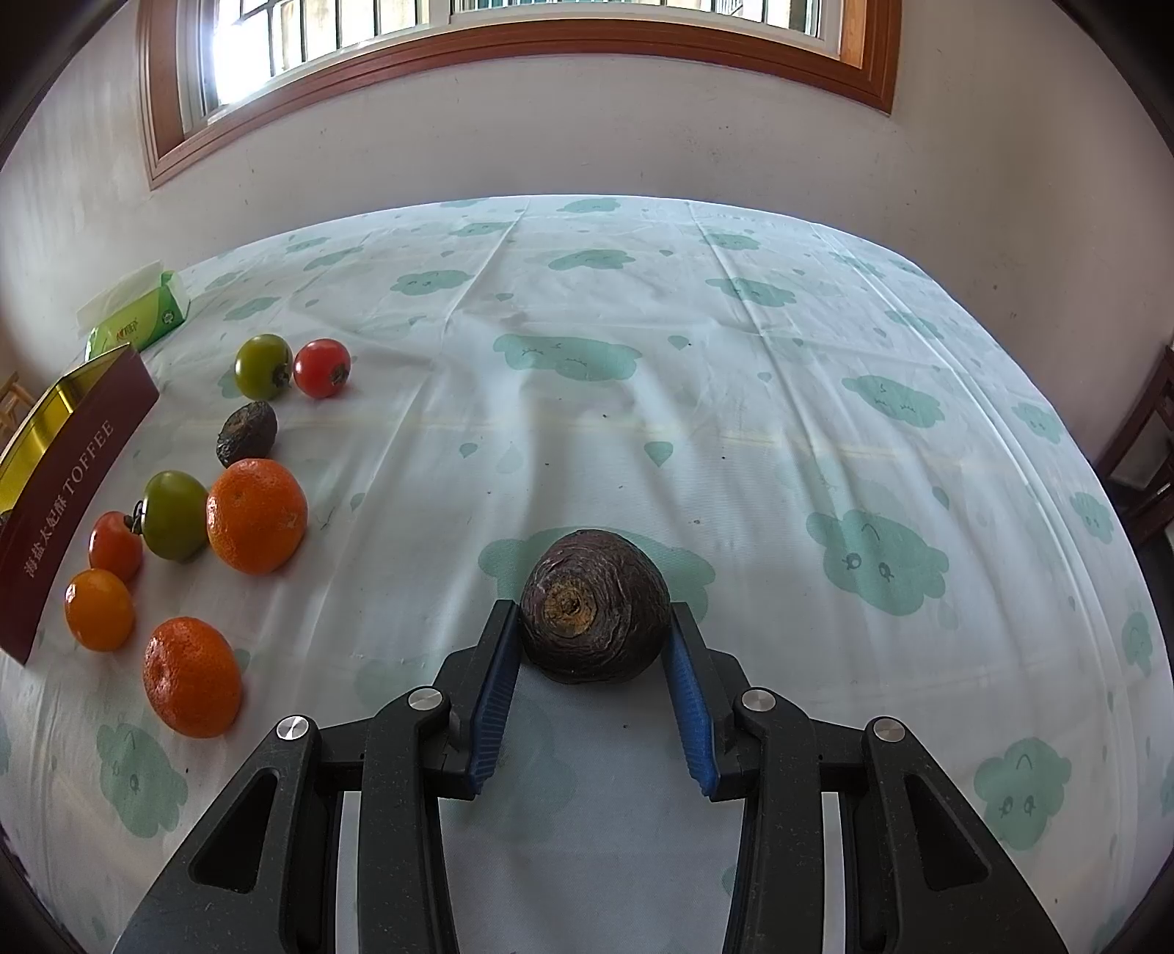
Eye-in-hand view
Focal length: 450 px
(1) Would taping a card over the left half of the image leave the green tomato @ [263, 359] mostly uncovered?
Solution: no
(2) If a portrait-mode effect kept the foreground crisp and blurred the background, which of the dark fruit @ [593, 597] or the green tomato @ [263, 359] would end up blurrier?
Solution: the green tomato
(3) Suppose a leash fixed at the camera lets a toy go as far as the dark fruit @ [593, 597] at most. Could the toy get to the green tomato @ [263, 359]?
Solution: no
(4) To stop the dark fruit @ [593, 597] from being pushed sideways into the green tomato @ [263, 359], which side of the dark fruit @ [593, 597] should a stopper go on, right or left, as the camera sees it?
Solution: left
